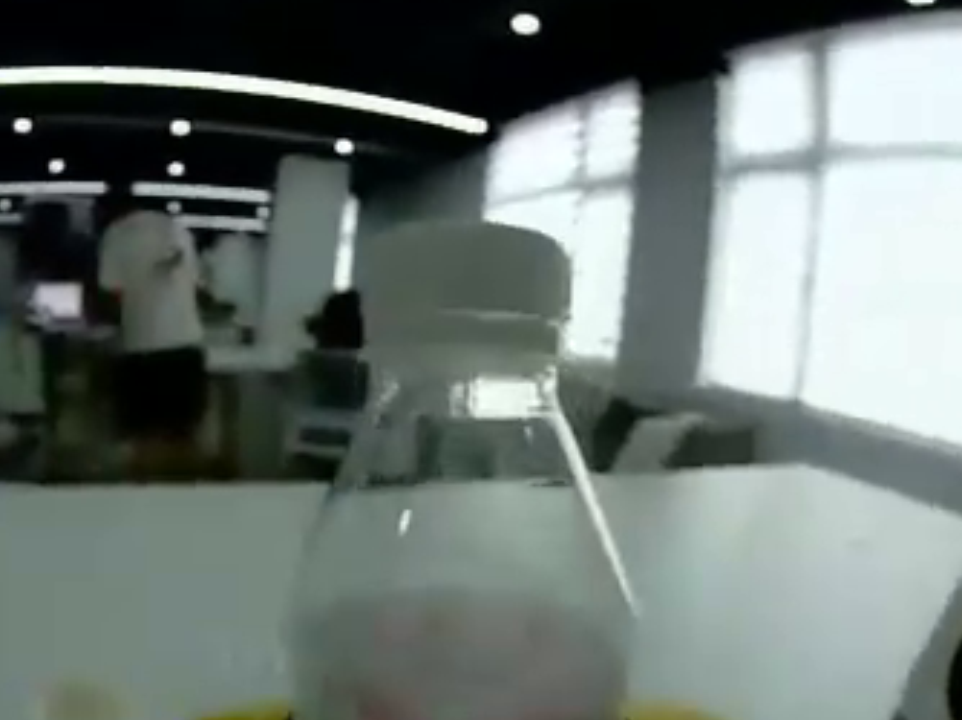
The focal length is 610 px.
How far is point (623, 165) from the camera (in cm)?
321.5
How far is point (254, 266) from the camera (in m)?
5.460
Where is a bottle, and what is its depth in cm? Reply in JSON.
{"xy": [462, 614], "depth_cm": 7.7}
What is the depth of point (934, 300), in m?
1.720
